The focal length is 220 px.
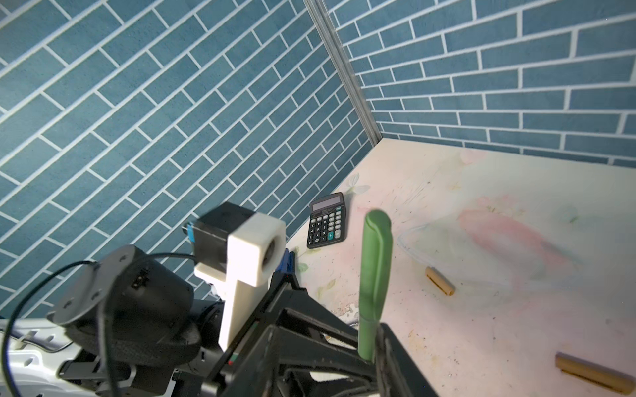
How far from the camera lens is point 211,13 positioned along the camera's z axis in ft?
1.63

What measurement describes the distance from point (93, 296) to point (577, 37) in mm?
583

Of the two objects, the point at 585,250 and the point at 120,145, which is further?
the point at 120,145

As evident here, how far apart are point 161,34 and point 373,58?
487 mm

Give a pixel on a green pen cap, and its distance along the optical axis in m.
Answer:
[375,261], 0.093 m

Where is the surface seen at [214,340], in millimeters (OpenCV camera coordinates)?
(-82, 93, 168)

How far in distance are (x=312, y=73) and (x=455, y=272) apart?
0.60 m

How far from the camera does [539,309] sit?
1.021 feet

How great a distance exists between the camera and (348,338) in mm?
146

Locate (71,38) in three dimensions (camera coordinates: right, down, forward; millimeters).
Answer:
(-459, -289, 409)

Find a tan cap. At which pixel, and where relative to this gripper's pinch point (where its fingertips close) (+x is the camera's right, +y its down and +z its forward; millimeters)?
[440, 281], offset (205, 69, 298)

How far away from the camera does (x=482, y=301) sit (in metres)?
0.35

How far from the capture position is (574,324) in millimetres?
285

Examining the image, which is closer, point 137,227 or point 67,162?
point 67,162

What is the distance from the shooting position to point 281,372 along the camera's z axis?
0.431ft

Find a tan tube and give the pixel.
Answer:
(590, 376)

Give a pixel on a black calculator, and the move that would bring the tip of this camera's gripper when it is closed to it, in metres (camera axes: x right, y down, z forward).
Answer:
(327, 225), offset (0.012, -0.005, 0.532)

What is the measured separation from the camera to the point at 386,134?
78.8 centimetres

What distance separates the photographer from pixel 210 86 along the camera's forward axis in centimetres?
53.7

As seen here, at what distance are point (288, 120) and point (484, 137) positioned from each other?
1.646 feet
